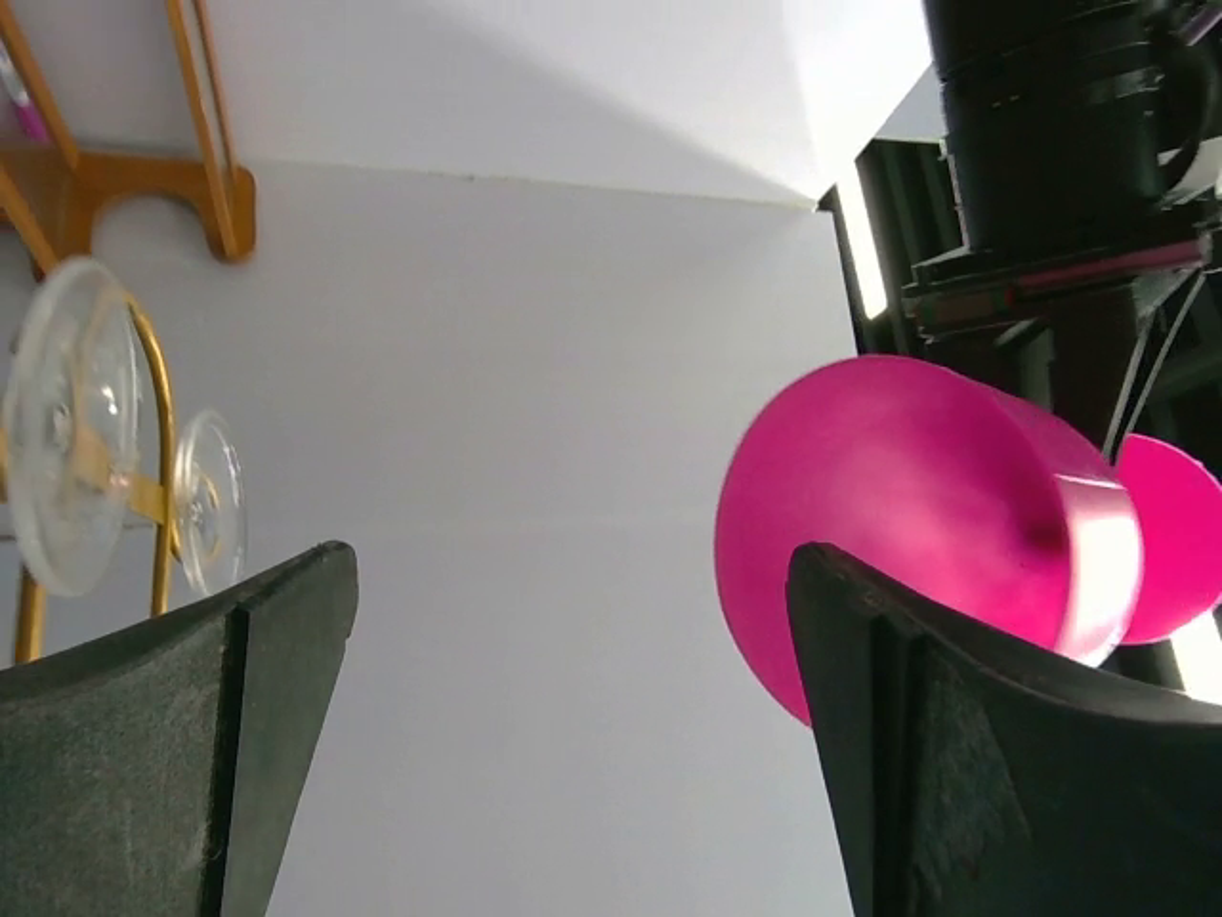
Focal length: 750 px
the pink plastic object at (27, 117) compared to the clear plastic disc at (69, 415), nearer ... the clear plastic disc
